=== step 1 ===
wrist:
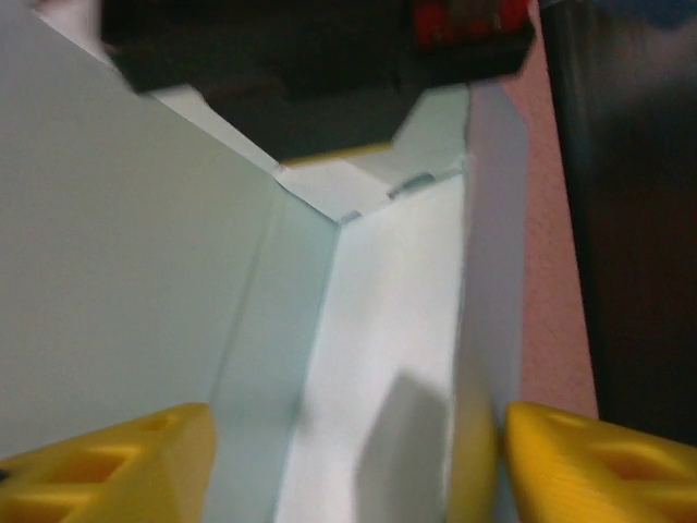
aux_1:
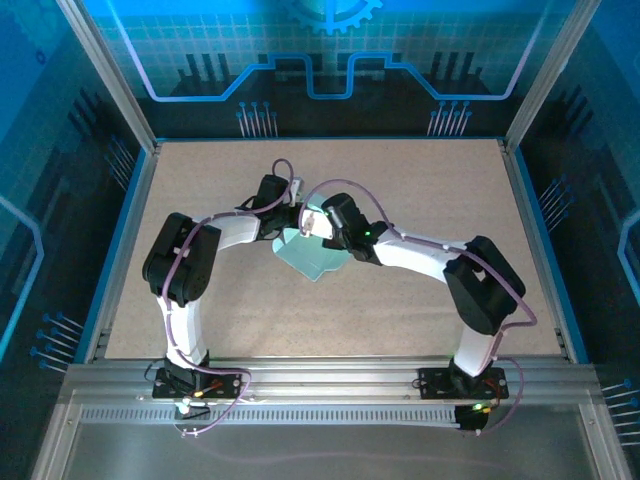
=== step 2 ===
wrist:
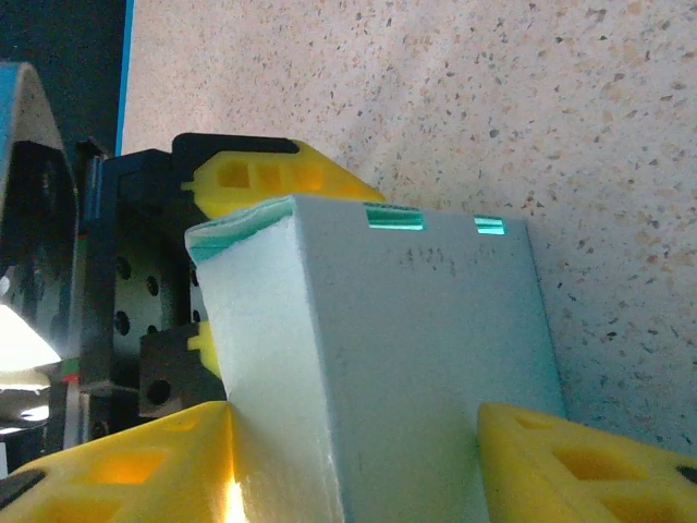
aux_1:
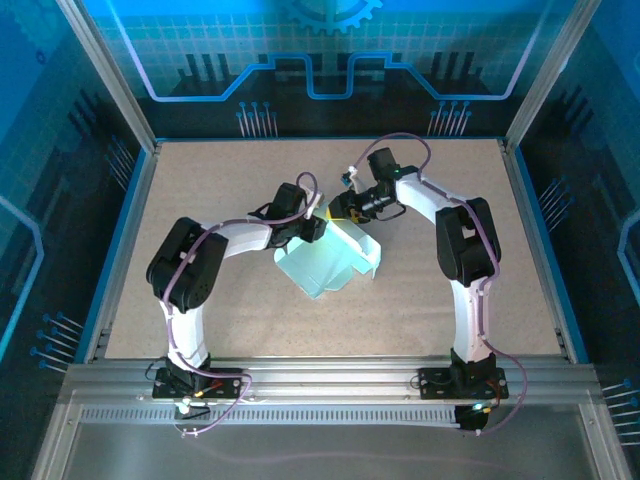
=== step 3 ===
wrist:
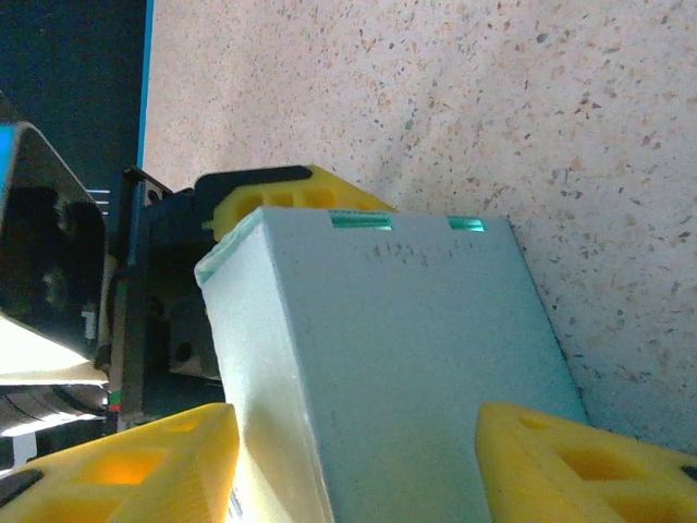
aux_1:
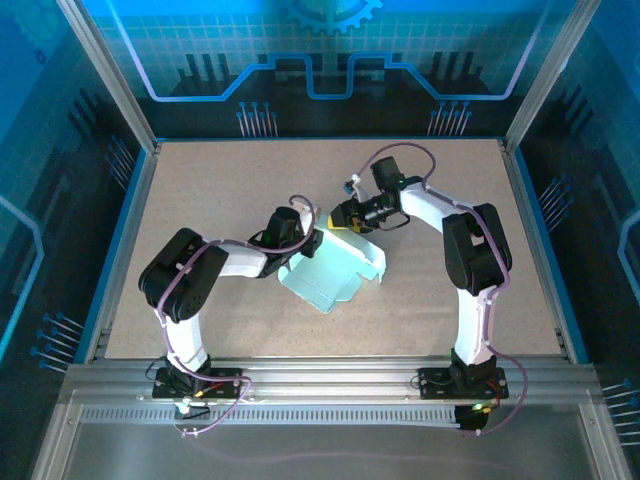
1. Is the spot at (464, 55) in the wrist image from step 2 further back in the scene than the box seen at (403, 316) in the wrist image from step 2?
yes
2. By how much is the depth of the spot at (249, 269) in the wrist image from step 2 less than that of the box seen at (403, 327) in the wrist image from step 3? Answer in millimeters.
23
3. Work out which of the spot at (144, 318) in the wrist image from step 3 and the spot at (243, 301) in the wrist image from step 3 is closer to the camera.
spot at (243, 301) in the wrist image from step 3
